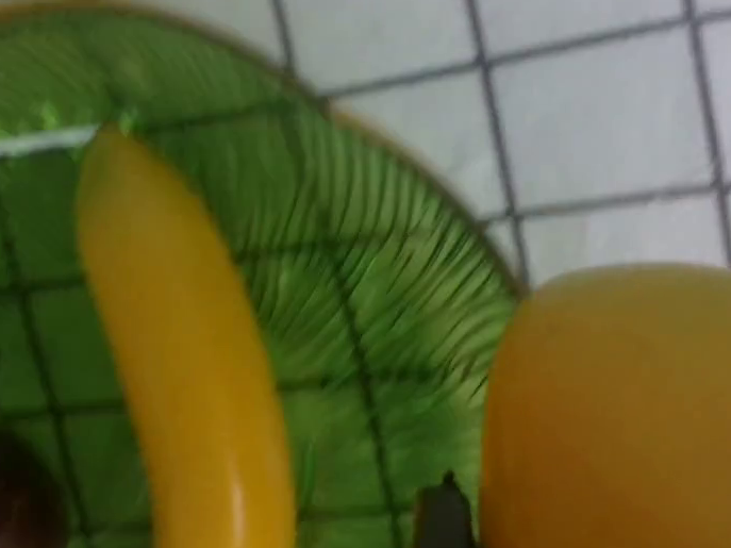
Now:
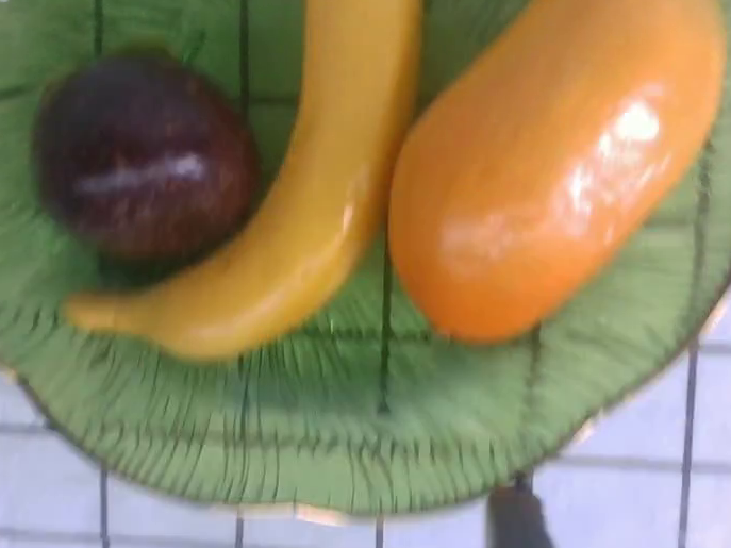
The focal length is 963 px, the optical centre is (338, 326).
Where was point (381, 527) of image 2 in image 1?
out of view
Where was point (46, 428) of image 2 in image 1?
out of view
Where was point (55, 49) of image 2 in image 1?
out of view
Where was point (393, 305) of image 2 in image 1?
out of view
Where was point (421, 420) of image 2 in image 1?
out of view
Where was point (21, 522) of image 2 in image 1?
out of view
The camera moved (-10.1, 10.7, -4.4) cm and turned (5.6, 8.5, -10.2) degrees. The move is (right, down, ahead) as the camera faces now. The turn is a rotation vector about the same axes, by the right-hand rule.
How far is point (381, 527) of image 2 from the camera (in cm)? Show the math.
In image 1: out of view, so can't triangulate
Depth ≈ 32.0 cm
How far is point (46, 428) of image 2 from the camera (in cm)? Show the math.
In image 1: out of view, so can't triangulate
Depth ≈ 33.5 cm
